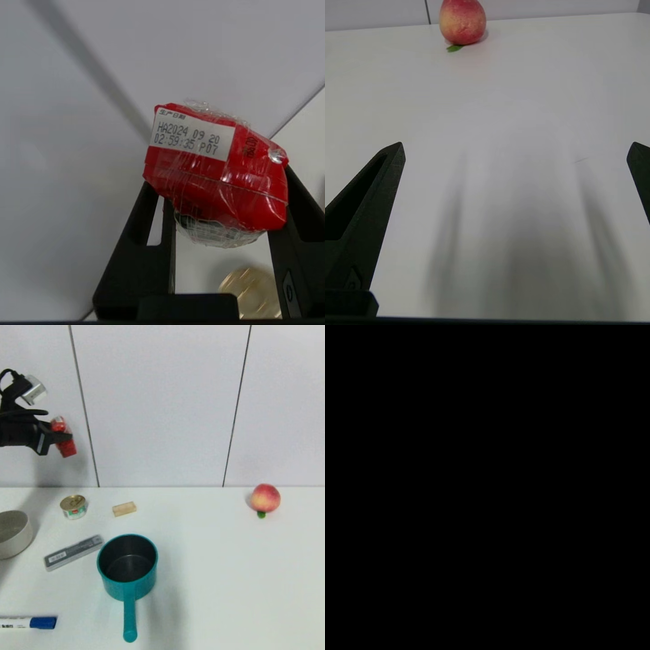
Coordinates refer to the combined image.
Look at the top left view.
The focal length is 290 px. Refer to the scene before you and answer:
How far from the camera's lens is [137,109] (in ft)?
1.45

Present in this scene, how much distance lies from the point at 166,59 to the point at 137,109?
9.8 centimetres

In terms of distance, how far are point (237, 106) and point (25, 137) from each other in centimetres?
32.1

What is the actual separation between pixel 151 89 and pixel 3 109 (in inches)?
9.28

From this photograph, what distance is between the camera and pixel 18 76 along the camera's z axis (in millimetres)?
503

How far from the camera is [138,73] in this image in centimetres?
46.6

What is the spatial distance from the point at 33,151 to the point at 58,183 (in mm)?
67

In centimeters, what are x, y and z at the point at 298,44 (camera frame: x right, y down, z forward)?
(20.3, -17.7, 41.6)

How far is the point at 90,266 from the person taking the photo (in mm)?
369

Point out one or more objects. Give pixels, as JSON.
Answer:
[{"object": "milk", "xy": [216, 173]}]

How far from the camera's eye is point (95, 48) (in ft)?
1.62

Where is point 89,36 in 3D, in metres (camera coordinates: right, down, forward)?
(-0.120, -0.210, 0.505)

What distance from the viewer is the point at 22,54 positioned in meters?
0.51

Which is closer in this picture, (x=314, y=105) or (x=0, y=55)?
(x=314, y=105)

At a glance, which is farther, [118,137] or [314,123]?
[118,137]

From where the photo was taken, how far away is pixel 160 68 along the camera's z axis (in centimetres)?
46.2

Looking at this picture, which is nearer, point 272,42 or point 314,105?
point 314,105

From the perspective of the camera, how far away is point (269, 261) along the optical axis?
30.0 cm
